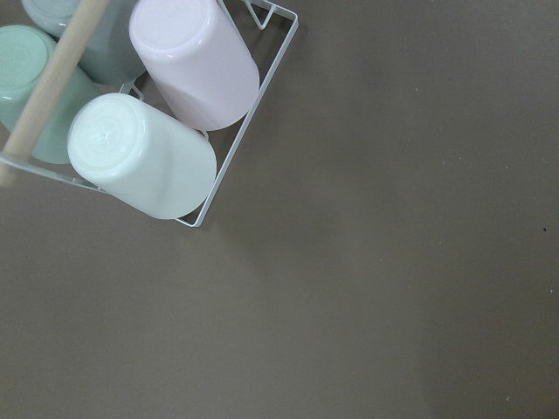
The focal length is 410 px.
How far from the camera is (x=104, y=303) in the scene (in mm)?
393

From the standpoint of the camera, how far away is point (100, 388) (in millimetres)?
386

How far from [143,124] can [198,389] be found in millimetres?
257

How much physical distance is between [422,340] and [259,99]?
27.0 cm

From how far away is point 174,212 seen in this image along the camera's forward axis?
0.298 meters

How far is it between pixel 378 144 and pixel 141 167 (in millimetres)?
227

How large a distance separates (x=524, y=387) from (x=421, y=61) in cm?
30.6

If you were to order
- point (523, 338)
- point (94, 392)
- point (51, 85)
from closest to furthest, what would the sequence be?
point (51, 85) < point (523, 338) < point (94, 392)

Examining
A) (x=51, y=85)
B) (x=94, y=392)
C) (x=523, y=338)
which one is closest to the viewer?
(x=51, y=85)

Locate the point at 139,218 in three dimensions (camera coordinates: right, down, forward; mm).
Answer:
(-137, 7, 397)

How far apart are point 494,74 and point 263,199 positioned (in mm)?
244

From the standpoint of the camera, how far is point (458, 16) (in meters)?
0.384

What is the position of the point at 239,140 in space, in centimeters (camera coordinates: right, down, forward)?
(-3.9, -7.0, 39.4)

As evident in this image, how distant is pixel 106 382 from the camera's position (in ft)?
1.264

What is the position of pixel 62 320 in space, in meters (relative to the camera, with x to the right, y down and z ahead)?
(-0.212, 0.106, 0.396)

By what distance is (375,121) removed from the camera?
383 millimetres

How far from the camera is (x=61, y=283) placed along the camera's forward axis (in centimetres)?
39.9

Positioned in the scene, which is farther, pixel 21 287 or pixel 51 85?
pixel 21 287

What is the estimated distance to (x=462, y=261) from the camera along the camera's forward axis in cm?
36.4

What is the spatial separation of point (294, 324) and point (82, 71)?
0.268m

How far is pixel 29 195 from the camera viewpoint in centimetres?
41.0

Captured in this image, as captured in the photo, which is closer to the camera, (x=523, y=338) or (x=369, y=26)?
(x=523, y=338)

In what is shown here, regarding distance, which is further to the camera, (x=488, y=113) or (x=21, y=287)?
(x=21, y=287)
